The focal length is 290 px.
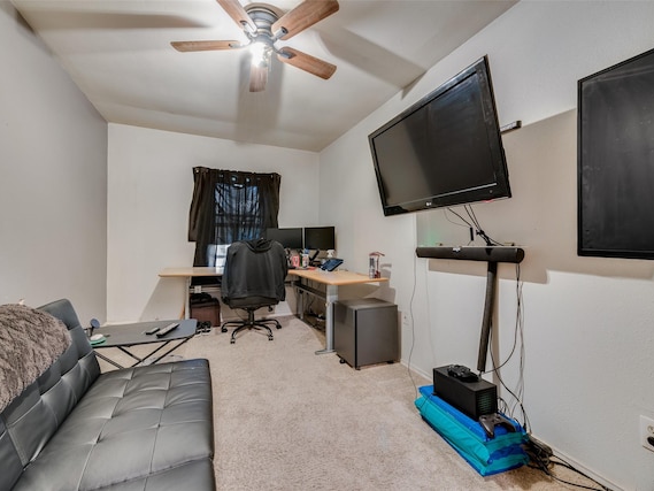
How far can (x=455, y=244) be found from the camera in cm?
216

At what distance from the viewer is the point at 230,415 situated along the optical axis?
72.2 inches

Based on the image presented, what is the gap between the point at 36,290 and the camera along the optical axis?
198 cm

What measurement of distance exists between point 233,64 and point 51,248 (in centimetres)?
202

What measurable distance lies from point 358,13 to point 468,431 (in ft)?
8.13

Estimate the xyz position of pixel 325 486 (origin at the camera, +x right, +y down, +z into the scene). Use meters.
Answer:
(-0.01, 1.11, 1.33)

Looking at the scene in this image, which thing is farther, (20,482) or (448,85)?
(448,85)

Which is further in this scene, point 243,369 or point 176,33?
point 243,369

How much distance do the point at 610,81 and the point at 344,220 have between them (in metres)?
2.79

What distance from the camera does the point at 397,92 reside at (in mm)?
2737

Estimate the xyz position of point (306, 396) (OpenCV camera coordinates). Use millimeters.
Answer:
(-154, 1087, 2079)

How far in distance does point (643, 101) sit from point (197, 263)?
4066 mm

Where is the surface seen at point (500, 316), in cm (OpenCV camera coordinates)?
(108, 44, 182)

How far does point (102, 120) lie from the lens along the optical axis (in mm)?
3328

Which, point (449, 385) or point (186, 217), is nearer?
point (449, 385)

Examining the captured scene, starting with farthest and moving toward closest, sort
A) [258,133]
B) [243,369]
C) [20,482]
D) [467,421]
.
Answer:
1. [258,133]
2. [243,369]
3. [467,421]
4. [20,482]

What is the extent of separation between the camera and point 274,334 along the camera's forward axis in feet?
11.3

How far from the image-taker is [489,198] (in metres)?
1.58

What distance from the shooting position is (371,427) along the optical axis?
1752 millimetres

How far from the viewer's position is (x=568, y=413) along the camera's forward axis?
1494mm

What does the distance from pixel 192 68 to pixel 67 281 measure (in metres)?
2.10

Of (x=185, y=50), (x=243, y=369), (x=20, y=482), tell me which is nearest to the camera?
(x=20, y=482)

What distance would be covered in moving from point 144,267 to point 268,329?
5.92 feet
